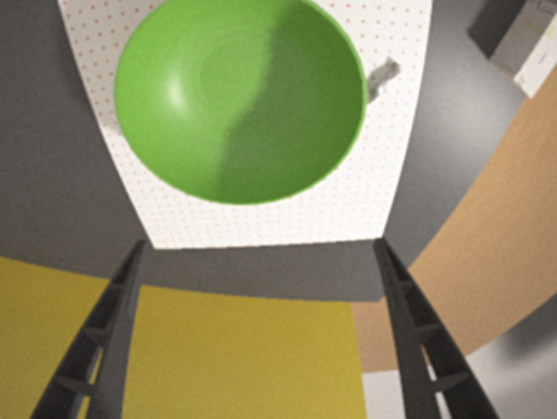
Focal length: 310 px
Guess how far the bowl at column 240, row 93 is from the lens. 25.7cm
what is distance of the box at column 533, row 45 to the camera 18.2cm
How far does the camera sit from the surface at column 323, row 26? 18.6cm
